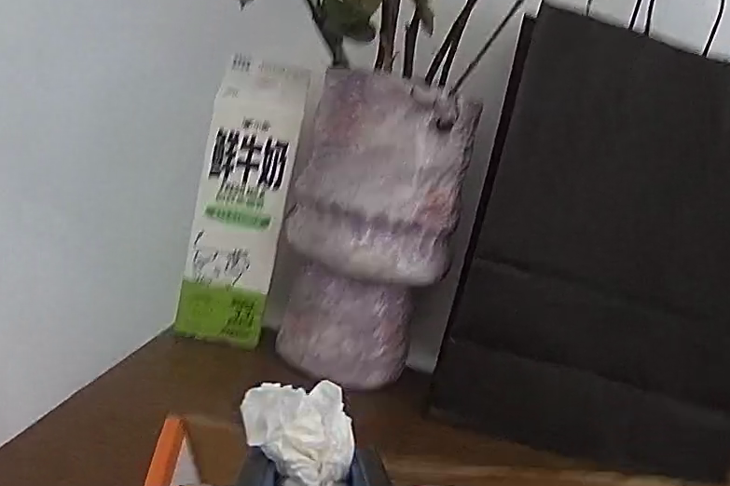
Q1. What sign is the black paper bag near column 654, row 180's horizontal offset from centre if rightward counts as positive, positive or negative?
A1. Positive

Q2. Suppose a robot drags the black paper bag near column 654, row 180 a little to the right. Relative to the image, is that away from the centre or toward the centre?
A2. Away from the centre

